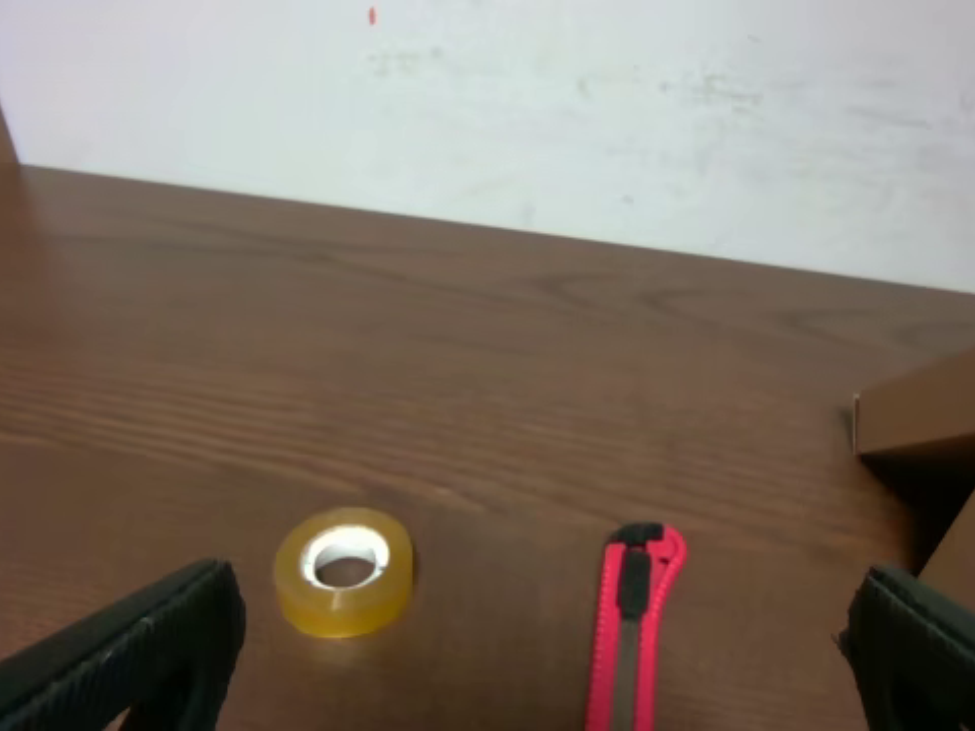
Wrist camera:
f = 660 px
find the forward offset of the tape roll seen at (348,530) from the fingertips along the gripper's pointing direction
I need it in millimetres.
157
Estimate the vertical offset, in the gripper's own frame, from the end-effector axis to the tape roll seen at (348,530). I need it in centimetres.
11.9 down
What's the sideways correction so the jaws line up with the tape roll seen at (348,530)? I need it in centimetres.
8.4 to the left
